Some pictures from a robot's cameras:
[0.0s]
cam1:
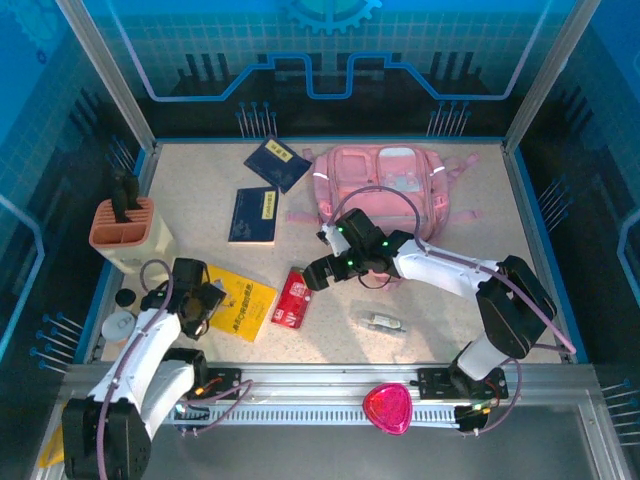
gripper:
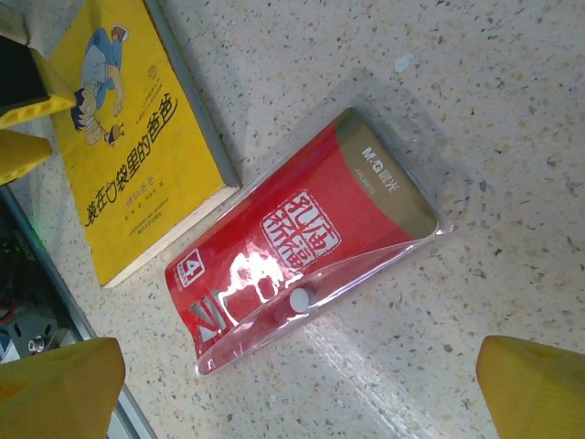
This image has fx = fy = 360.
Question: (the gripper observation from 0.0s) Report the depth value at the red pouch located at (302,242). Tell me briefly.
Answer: 7.5 in.

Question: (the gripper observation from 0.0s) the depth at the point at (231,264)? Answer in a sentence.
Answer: The camera is 8.3 in from the point at (231,264).

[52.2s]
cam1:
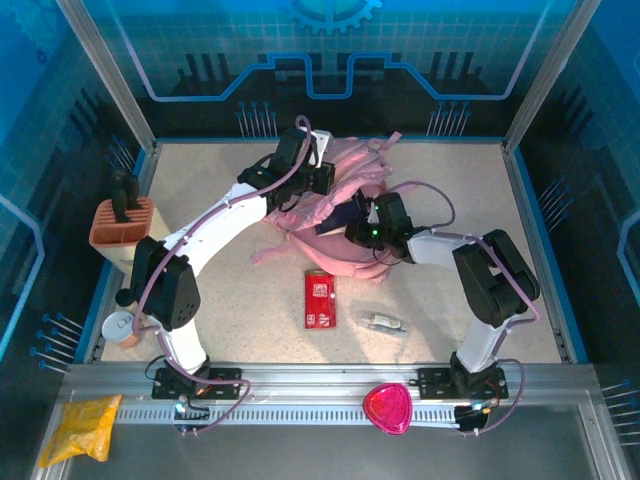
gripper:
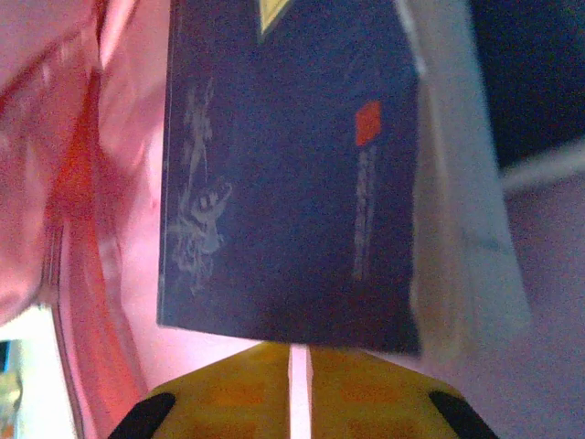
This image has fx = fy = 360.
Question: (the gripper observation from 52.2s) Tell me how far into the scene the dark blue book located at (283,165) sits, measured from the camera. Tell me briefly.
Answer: Approximately 4.2 in.

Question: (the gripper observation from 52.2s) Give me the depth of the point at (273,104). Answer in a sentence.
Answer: Its depth is about 4.3 in.

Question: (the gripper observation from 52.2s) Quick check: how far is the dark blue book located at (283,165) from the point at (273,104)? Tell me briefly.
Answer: About 0.8 in, straight-line.

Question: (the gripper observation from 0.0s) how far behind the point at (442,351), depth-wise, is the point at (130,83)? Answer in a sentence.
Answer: That's about 3.7 in.

